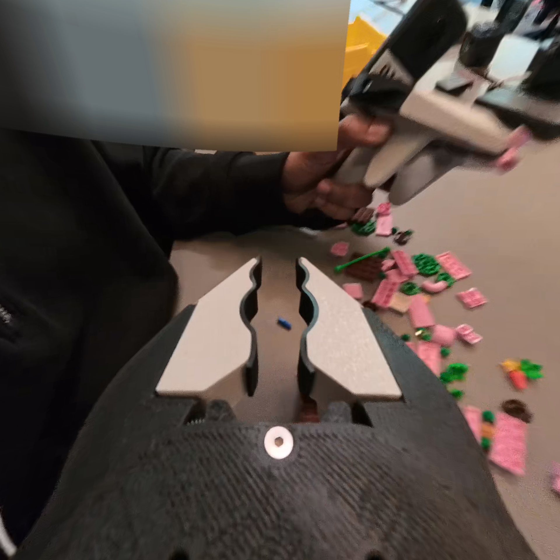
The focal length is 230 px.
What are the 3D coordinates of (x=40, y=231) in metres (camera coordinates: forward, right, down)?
(0.164, -0.167, -0.034)

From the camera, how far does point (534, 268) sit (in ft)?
0.758

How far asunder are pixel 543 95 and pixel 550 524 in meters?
0.604

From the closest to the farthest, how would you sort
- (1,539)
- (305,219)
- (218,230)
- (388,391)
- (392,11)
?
(388,391)
(1,539)
(305,219)
(218,230)
(392,11)

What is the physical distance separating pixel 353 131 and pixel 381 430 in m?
0.186

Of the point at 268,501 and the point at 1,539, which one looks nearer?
the point at 268,501

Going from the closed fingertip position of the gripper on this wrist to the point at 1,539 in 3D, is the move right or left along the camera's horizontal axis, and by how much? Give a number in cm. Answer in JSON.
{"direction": "left", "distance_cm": 14.0}

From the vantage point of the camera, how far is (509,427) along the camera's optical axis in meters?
0.161

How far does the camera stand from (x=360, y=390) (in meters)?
0.064

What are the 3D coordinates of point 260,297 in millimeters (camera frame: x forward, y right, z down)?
(256, -21, 19)

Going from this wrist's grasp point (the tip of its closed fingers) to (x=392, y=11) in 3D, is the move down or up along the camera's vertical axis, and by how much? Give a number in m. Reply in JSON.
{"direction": "up", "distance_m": 0.837}

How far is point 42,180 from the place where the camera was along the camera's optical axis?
0.566ft

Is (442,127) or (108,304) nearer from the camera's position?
(442,127)

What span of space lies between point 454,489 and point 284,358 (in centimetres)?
17.8

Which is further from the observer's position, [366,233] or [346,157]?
[366,233]

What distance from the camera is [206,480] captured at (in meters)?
0.044

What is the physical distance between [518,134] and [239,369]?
16.2 centimetres

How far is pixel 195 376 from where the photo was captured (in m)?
0.067

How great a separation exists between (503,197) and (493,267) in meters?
0.117

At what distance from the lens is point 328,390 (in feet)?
0.226

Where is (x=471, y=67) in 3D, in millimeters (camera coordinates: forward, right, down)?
(501, 408, -453)

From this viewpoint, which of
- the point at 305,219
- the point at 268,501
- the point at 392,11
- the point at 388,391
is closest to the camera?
the point at 268,501

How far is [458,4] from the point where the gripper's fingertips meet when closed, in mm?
237

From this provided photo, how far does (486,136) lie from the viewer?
0.379ft

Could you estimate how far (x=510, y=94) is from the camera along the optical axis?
0.378m

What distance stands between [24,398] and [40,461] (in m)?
0.044

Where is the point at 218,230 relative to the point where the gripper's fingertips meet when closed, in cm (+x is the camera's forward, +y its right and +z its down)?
(16.5, -8.4, -5.3)
